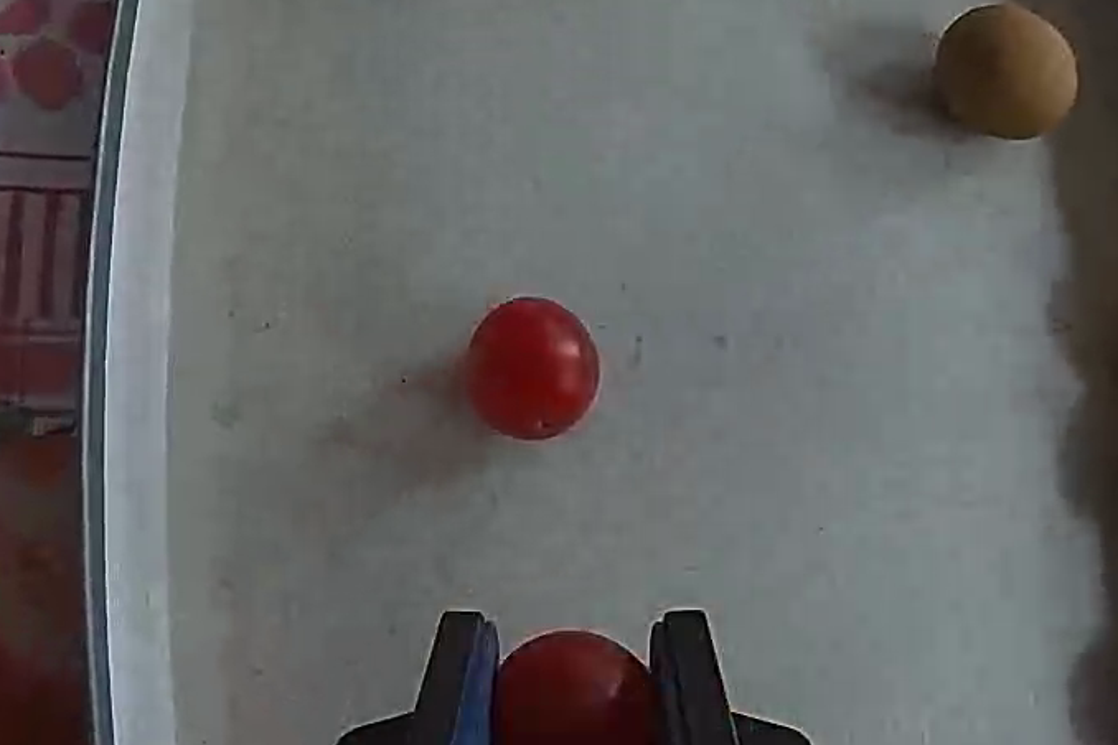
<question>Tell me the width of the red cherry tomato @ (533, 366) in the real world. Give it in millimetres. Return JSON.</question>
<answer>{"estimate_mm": 20}</answer>
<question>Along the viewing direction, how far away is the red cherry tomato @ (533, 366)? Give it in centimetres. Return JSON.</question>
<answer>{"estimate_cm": 15.2}</answer>
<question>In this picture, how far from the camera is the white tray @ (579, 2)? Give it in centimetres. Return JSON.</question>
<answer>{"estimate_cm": 18.4}</answer>
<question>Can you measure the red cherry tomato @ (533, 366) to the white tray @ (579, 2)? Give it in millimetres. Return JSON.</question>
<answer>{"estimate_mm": 77}</answer>
